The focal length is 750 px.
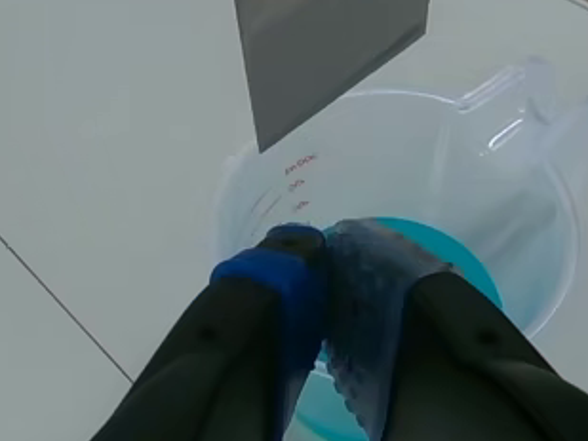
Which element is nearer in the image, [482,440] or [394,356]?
[482,440]

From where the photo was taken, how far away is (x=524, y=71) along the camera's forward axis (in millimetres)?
232

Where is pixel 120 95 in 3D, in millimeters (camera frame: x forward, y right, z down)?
(348, -81, -58)

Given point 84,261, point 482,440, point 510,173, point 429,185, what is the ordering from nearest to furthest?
point 482,440
point 510,173
point 429,185
point 84,261

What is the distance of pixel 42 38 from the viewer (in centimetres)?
37.4

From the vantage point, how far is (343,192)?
253 millimetres

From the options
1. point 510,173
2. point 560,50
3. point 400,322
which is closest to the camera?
point 400,322

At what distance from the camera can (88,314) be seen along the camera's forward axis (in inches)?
11.41

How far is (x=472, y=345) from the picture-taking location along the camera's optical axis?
0.092 metres

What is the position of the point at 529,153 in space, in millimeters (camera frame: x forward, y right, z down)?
(225, 70, -20)

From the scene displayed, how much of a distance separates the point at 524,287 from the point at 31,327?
0.184 metres

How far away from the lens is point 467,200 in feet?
0.797

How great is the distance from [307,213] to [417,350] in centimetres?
15.3

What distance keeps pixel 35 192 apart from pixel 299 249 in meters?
0.232

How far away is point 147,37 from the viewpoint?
366mm

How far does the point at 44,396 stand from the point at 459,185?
16.8 centimetres

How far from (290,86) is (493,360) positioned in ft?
0.242

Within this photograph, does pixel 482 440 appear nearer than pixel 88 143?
Yes

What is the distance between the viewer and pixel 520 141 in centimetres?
22.5

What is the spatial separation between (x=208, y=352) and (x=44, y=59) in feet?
1.026

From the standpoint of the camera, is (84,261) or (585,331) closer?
(585,331)

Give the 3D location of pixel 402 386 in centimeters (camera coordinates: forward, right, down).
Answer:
(10.7, 1.5, 2.4)

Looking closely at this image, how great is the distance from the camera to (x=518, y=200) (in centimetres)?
23.0
